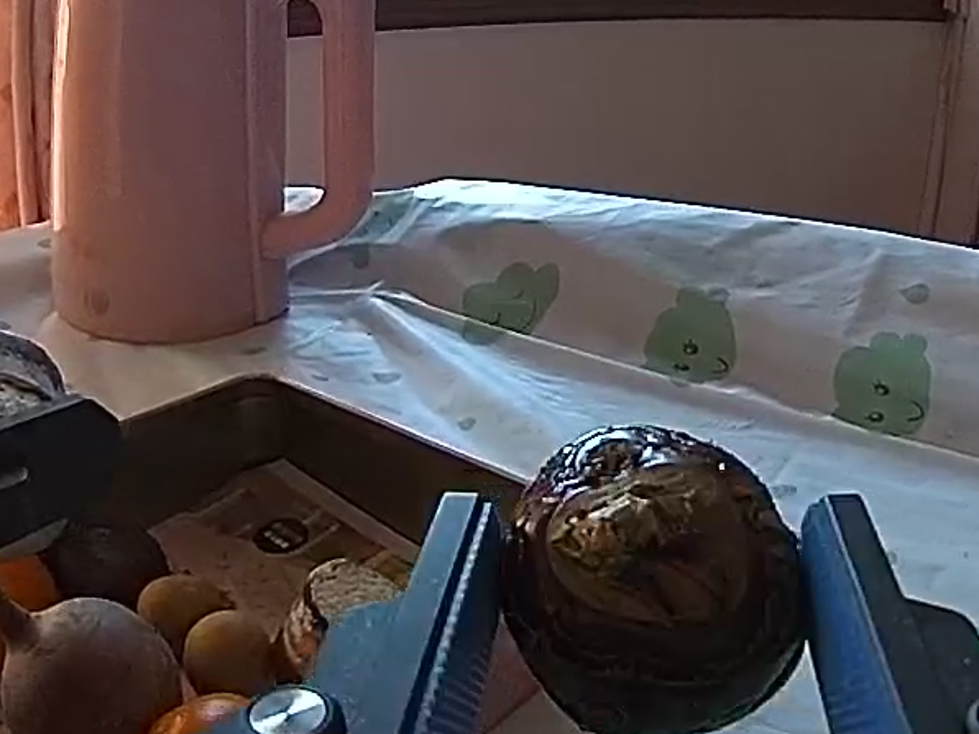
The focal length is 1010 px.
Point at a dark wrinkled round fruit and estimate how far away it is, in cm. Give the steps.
Position in the image: (652, 570)
Opposite edges: (525, 657), (775, 509)
Span in pixels = √((775 - 525)² + (657 - 509)²) = 291 px
True span ≈ 3.4 cm
Distance = focal length × true span / span in pixels = 1010 × 3.4 / 291 = 11.8 cm
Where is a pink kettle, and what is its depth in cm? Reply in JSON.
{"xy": [170, 245], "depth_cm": 46.4}
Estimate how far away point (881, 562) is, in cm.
10.0
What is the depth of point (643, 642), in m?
0.106
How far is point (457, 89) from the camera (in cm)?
143.5
